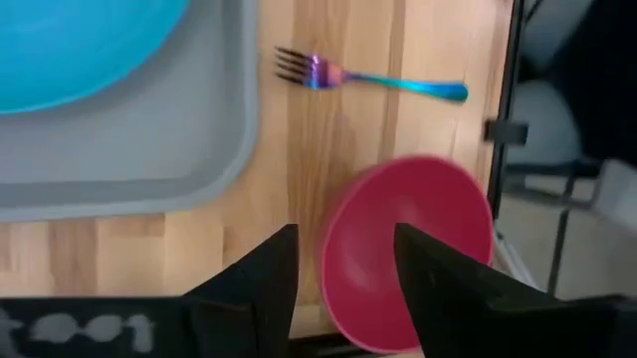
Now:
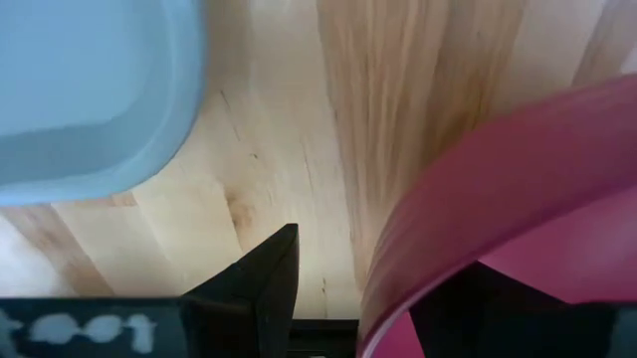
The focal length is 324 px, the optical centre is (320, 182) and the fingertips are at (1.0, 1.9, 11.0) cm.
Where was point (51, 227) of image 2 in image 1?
[83, 252]
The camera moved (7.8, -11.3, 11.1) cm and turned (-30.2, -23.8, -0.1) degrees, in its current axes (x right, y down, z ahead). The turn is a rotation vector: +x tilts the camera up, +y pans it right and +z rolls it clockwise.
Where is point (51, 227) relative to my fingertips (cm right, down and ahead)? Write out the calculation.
Match in image 1: (83, 252)
Lens distortion: small
Without the rotation = (83, 252) rotated by (30.2, 23.8, 0.1) degrees = (247, 77)
Shift in x = 247 − 51 = 196 px
Pixels from centre = 247 − 320 = -73 px
Depth = (focal length × move right − pixels from centre × move ahead) / shift = (324 × 7.8 − (-73) × 11.1) / 196 = (2527.2 − (-810.3)) / 196 = 3337.5 / 196 = 17.0 cm
Right of the camera ≈ -14.4 cm
Down from the camera ≈ 2.4 cm
Offset = (right, down, depth) − fingertips = (-14.4, 2.4, 17.0) − (1.0, 1.9, 11.0) = (-15.4, 0.5, 6.0) cm
Between the fingers? no
